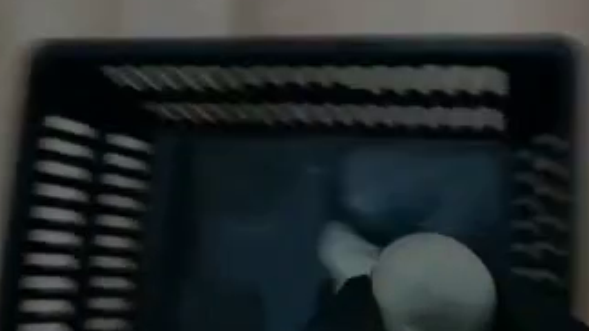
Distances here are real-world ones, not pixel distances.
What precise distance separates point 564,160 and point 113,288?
0.496 ft

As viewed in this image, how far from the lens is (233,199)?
212 millimetres

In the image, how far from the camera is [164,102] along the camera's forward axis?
20.2 centimetres

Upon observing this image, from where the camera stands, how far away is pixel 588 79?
18.0cm

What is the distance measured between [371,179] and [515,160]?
0.047 m

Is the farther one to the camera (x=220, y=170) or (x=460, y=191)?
(x=220, y=170)

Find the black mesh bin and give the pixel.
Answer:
(302, 226)

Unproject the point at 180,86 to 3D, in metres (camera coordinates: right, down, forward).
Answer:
(-0.034, -0.024, 0.189)

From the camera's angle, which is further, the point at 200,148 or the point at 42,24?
the point at 42,24

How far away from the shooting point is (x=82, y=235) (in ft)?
0.652

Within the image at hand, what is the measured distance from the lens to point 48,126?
0.187 metres

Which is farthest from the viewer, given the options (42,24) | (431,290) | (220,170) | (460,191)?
(42,24)

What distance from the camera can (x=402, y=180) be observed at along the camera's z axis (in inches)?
7.58

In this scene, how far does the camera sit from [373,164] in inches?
7.76

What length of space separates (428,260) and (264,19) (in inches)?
5.72

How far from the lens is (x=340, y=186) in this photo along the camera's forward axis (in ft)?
0.655

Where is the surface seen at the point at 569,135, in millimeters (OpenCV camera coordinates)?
(65, -7, 133)

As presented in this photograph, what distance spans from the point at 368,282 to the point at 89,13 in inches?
7.51
